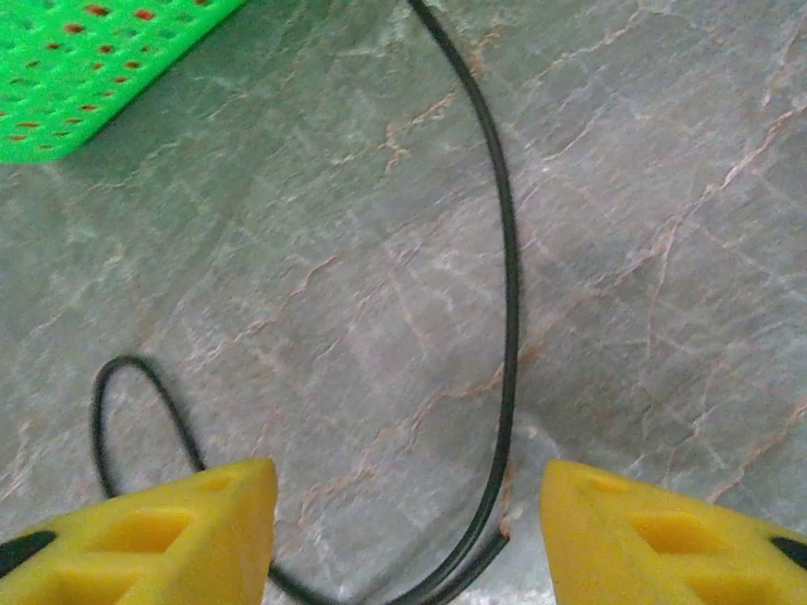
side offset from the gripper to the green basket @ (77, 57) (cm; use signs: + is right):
-8
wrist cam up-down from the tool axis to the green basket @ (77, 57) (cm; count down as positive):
-7
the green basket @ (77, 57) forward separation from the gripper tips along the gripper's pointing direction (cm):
7
